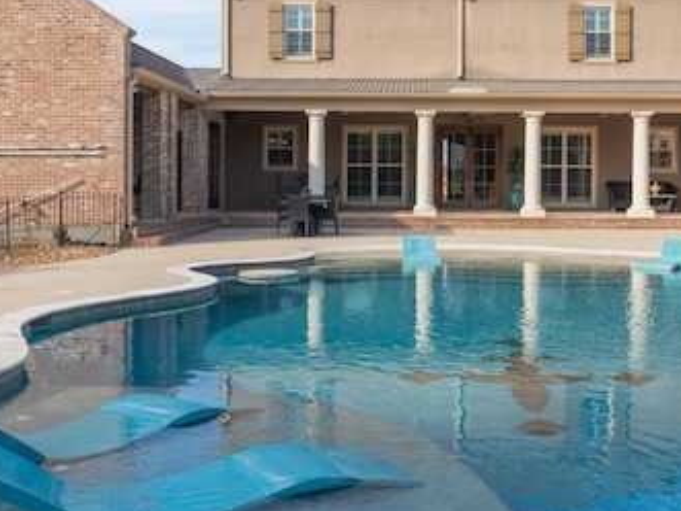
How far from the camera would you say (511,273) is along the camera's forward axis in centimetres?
1404

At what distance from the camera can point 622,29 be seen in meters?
22.0

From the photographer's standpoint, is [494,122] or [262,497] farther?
[494,122]

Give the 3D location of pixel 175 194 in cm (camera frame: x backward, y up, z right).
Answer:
(-2000, 131, -351)

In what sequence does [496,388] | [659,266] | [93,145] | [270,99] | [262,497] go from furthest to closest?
[270,99] → [93,145] → [659,266] → [496,388] → [262,497]

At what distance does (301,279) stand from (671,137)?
13801 mm

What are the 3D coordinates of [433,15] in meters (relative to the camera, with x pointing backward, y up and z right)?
(-22.40, 5.95, 2.30)

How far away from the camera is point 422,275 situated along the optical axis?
45.4ft

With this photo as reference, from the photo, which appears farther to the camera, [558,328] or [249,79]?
[249,79]

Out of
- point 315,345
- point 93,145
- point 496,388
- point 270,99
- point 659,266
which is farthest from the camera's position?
point 270,99

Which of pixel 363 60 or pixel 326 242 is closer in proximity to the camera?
pixel 326 242

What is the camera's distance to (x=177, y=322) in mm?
10055

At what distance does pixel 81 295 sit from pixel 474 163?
49.7ft

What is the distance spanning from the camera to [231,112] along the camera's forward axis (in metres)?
23.9

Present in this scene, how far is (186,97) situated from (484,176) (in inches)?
326

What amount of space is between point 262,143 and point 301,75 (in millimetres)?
2271

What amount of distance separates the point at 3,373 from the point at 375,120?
17.8m

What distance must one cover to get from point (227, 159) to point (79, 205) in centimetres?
737

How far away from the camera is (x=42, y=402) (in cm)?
661

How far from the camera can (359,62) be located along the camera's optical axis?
2269 centimetres

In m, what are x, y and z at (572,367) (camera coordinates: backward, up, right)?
(-7.66, -0.94, 1.96)

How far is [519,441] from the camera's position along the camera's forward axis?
5700 mm

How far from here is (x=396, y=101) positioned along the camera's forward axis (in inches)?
819
